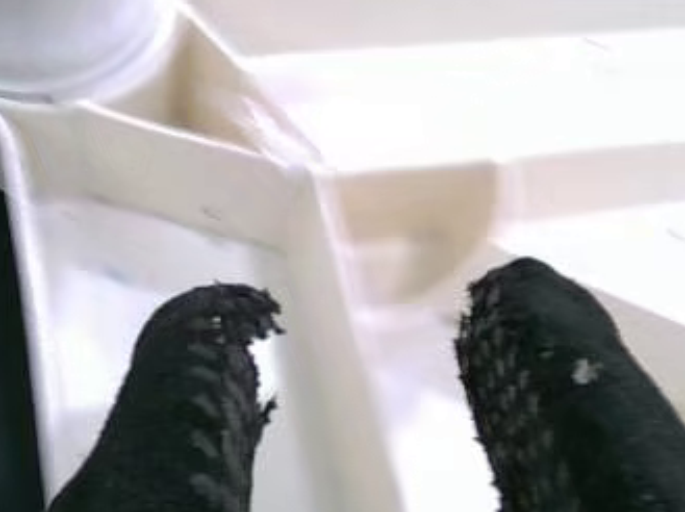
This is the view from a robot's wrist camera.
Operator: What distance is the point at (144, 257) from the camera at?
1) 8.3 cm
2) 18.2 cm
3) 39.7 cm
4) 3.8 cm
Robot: 2) 18.2 cm
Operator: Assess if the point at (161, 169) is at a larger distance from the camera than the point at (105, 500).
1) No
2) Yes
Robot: 2) Yes
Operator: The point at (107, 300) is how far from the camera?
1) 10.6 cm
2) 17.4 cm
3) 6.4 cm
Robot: 2) 17.4 cm
